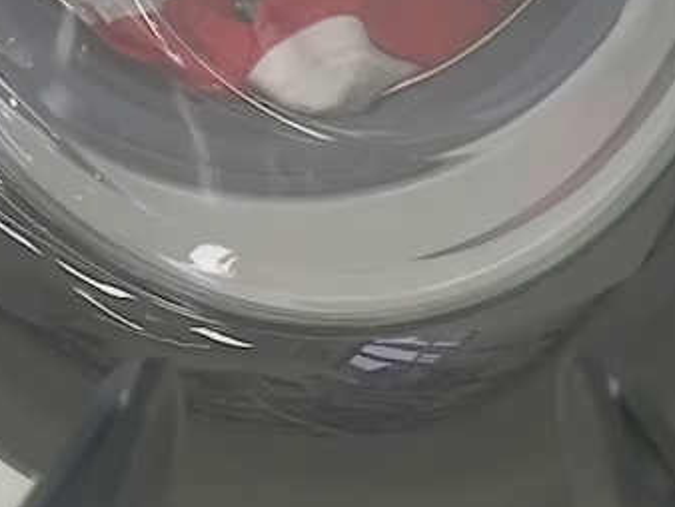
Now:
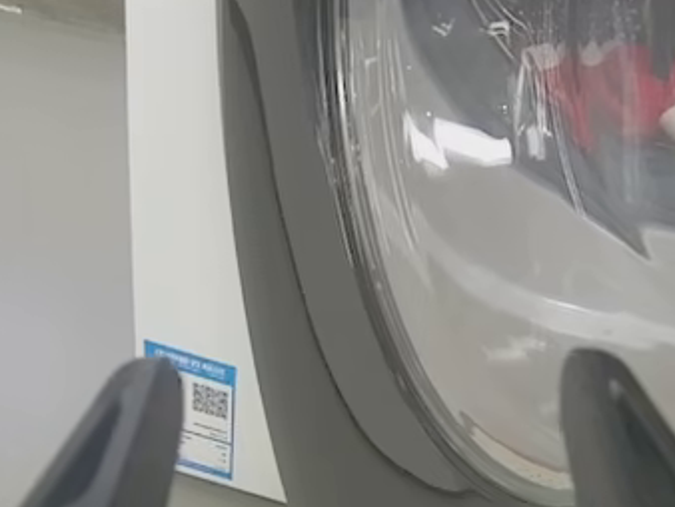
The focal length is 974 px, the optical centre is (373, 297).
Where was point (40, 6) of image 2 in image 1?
out of view
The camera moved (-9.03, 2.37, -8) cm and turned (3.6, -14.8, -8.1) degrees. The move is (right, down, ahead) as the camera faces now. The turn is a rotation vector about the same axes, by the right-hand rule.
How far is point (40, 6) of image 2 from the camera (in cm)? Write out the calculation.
In image 1: out of view, so can't triangulate
Depth ≈ 141.2 cm
